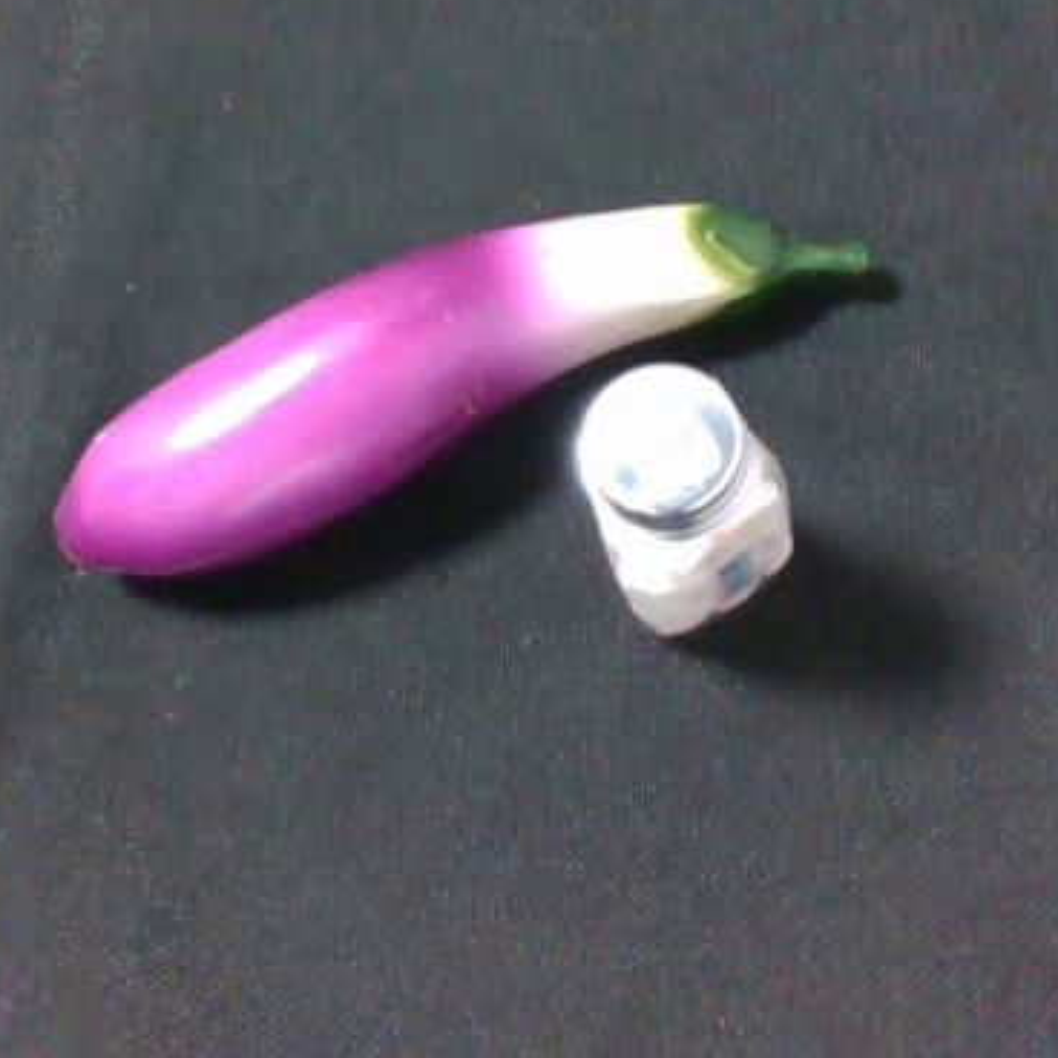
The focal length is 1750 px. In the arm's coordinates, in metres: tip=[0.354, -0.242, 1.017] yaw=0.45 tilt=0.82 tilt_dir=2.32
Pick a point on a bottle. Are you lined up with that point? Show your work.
Bottle: pixel (685, 490)
Spot straight below the gripper: (799, 982)
Offset right in the picture ≈ -0.007 m
Offset up in the picture ≈ 0.084 m
Picture right, in the arm's axes = (cos(yaw), sin(yaw)) = (cos(0.45), sin(0.45)) = (0.900, 0.435)
Picture up, in the arm's axes = (-sin(yaw), cos(yaw)) = (-0.435, 0.900)
Move = offset right × picture right + offset up × picture up = -0.007 × (0.900, 0.435) + 0.084 × (-0.435, 0.900) = (-0.043, 0.073) m
Target = tip + move = (0.354, -0.242) + (-0.043, 0.073) = (0.311, -0.169) m
Length of the move = √((-0.043)² + 0.073²) = 0.085 m
Lined up (within 0.02 m)? 0.085 ≥ 0.02, so no
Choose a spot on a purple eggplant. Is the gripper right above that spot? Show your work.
Purple eggplant: pixel (288, 426)
Spot straight below the gripper: (799, 982)
Offset right in the picture ≈ -0.100 m
Offset up in the picture ≈ 0.117 m
Picture right, in the arm's axes = (cos(yaw), sin(yaw)) = (cos(0.45), sin(0.45)) = (0.900, 0.435)
Picture up, in the arm's axes = (-sin(yaw), cos(yaw)) = (-0.435, 0.900)
Move = offset right × picture right + offset up × picture up = -0.100 × (0.900, 0.435) + 0.117 × (-0.435, 0.900) = (-0.141, 0.062) m
Target = tip + move = (0.354, -0.242) + (-0.141, 0.062) = (0.213, -0.180) m
Length of the move = √((-0.141)² + 0.062²) = 0.154 m
Lined up (within 0.02 m)? 0.154 ≥ 0.02, so no
